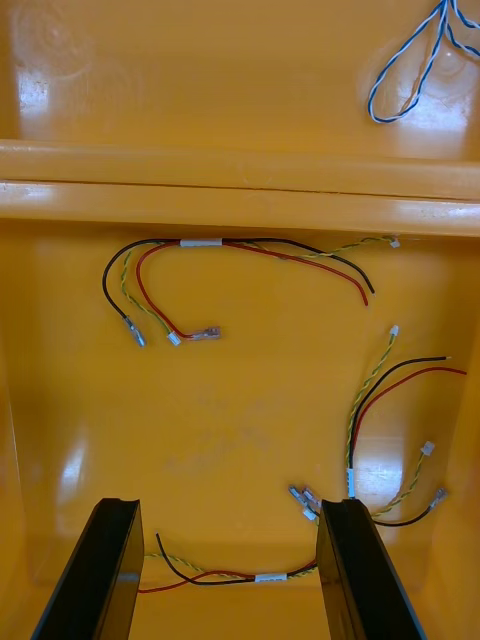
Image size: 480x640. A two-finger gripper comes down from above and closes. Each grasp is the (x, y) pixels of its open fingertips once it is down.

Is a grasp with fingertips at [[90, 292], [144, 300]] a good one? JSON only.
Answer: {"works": true}

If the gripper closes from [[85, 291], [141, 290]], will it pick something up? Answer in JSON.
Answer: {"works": true}

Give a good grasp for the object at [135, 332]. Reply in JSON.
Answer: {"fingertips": [[86, 293], [145, 295]]}

